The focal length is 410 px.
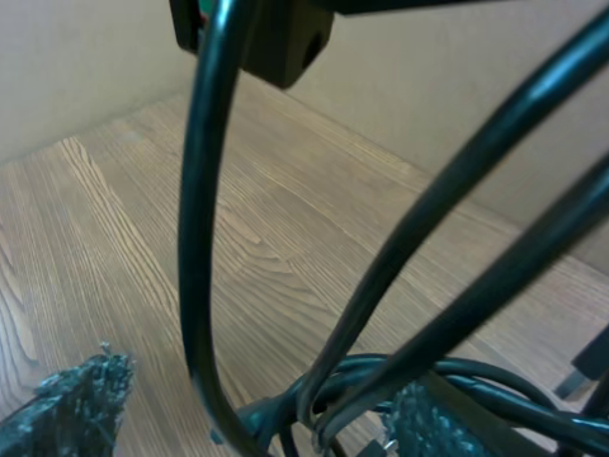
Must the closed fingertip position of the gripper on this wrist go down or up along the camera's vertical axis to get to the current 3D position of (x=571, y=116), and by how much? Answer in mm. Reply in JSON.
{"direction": "up", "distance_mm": 143}

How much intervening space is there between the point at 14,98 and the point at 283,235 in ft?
1.78

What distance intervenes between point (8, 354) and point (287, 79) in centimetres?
49.5

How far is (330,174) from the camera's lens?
2.010 feet

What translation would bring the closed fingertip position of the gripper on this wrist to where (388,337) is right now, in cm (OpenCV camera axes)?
(9.3, 7.3, 32.6)

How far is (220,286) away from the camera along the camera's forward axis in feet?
1.55

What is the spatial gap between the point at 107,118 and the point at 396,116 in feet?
1.82

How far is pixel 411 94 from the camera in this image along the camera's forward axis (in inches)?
22.17

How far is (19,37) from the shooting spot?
2.034ft

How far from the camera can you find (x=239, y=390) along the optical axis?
1.264 ft

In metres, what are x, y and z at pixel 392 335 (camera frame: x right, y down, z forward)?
(0.087, 0.107, 0.422)

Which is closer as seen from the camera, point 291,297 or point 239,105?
point 291,297

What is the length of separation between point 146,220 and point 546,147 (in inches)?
19.37

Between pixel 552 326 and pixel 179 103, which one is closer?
pixel 552 326

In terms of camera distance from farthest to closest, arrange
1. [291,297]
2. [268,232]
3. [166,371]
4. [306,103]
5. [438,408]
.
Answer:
[306,103] → [268,232] → [291,297] → [166,371] → [438,408]

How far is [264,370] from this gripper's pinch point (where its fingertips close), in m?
0.32

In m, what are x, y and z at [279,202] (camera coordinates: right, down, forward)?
(-0.036, -0.036, 0.574)

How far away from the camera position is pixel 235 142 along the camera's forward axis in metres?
0.69

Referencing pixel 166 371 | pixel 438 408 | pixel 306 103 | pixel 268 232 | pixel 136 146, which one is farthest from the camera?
pixel 306 103

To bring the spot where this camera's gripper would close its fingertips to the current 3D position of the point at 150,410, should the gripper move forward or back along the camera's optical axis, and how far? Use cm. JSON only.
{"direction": "forward", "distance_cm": 27.8}

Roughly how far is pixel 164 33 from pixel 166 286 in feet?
1.78

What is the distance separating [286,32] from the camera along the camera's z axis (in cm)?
7.0

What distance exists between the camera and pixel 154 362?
40.7 centimetres

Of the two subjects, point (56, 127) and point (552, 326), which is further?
point (56, 127)

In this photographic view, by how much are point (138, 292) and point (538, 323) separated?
0.43m

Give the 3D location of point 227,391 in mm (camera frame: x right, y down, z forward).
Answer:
(-73, 154, 384)

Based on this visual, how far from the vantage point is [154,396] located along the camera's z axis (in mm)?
382
